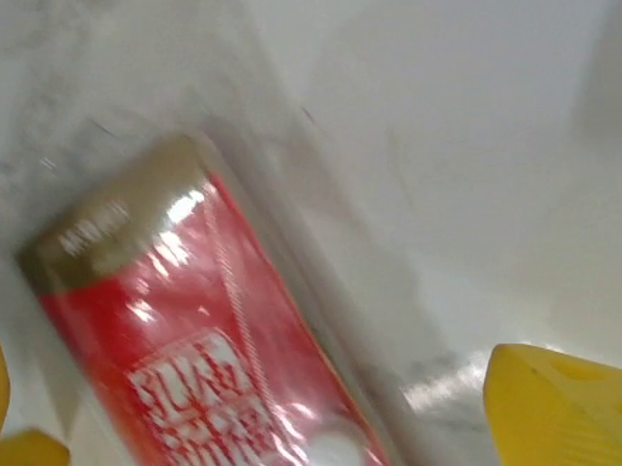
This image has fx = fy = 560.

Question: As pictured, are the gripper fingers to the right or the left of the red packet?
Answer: right

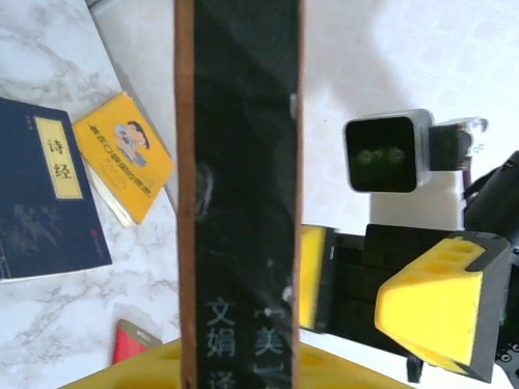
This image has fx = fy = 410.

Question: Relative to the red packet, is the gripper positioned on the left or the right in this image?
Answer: right

